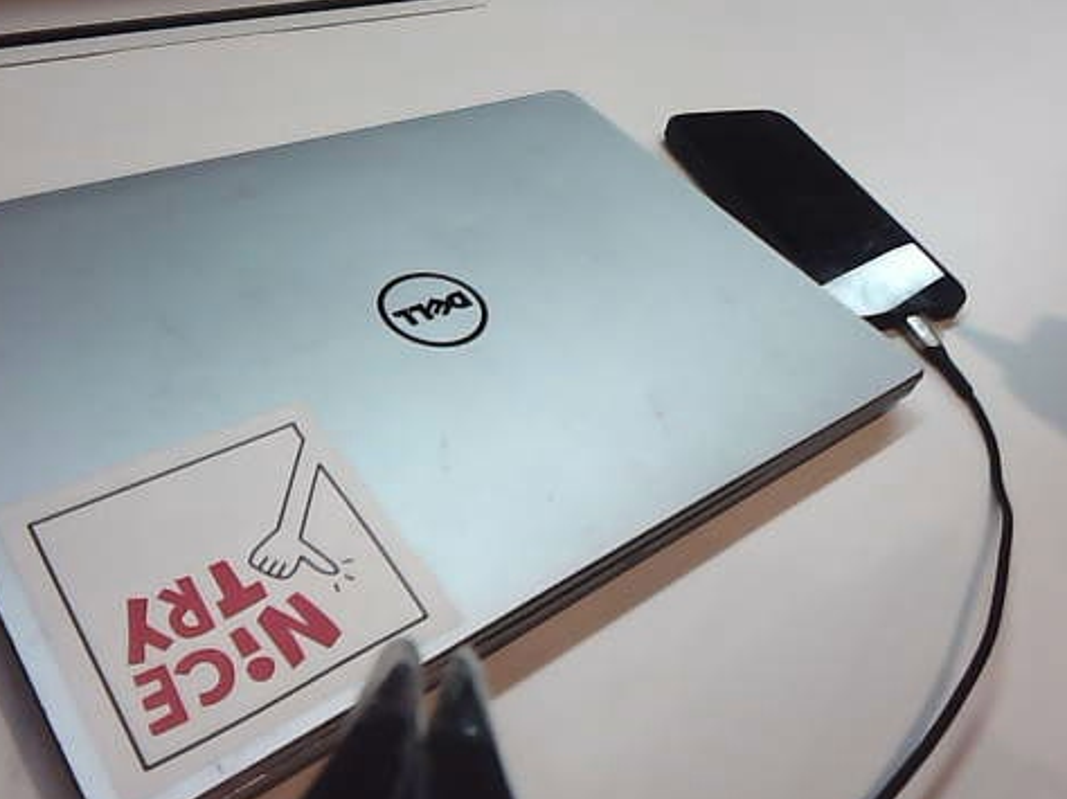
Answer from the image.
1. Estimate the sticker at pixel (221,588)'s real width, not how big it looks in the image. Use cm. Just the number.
8.9
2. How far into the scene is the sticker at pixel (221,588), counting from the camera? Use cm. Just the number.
26.8
